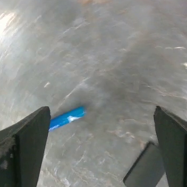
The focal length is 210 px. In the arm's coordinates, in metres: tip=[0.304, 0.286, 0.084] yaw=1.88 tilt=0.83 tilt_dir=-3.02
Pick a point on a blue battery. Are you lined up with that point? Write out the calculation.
Blue battery: pixel (66, 117)
Going straight down, the gripper lands at: (89, 98)
Error right in the image ≈ -0.023 m
Error up in the image ≈ -0.018 m
Image right, in the arm's axes = (cos(yaw), sin(yaw)) = (cos(1.88), sin(1.88)) = (-0.304, 0.953)
Image up, in the arm's axes = (-sin(yaw), cos(yaw)) = (-0.953, -0.304)
Move = error right × image right + error up × image up = -0.023 × (-0.304, 0.953) + (-0.018) × (-0.953, -0.304) = (0.024, -0.016) m
Goal = tip + move = (0.304, 0.286) + (0.024, -0.016) = (0.328, 0.270) m
Length of the move = √(0.024² + (-0.016)²) = 0.029 m
Lined up (within 0.02 m)? 0.029 ≥ 0.02, so no
